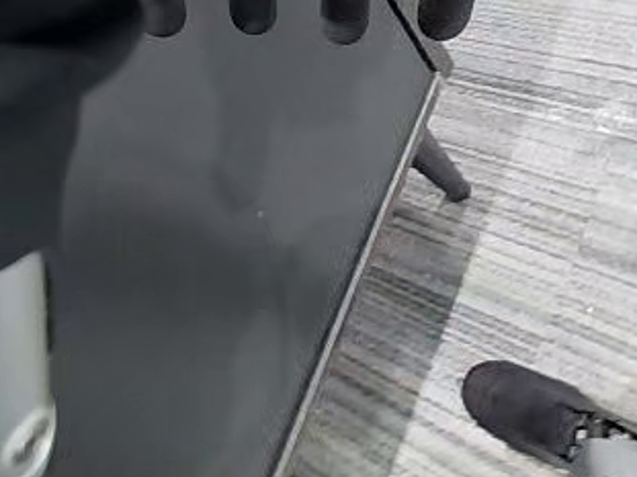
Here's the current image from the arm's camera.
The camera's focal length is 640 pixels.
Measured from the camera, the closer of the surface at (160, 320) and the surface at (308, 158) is the surface at (160, 320).
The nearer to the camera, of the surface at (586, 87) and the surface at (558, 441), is the surface at (558, 441).
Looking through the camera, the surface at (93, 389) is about 0.264 metres away.
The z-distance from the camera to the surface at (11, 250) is 0.067 metres.
